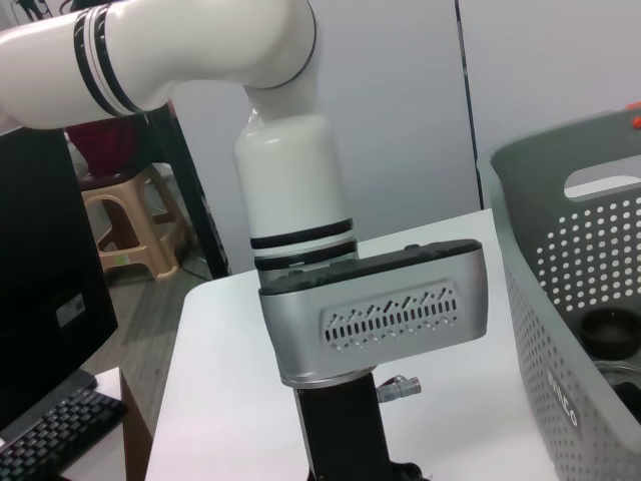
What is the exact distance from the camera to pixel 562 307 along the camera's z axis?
0.506m

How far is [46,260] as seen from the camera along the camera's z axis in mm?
804

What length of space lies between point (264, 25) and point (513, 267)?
20.0cm

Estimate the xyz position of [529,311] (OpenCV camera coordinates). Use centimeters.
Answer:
(12.4, 4.1, 37.4)

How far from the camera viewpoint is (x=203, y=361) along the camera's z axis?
63.1cm

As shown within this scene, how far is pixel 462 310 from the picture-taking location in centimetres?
30.3

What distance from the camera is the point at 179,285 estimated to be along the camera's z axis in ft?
7.725

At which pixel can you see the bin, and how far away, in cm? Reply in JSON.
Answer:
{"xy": [572, 300], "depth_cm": 50.5}

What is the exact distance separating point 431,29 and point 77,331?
638 millimetres

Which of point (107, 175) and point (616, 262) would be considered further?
point (107, 175)

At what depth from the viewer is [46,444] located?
2.770 ft

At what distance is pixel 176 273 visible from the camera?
2.455 meters

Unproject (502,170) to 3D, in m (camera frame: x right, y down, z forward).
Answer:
(0.128, -0.054, 0.444)

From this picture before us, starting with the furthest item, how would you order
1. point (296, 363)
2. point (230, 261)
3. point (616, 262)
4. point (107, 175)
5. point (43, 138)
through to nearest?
point (107, 175)
point (230, 261)
point (43, 138)
point (616, 262)
point (296, 363)

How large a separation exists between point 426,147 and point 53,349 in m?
0.585

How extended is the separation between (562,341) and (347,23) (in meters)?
0.573

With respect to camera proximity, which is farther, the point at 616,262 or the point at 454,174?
the point at 454,174

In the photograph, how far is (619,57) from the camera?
79.2cm
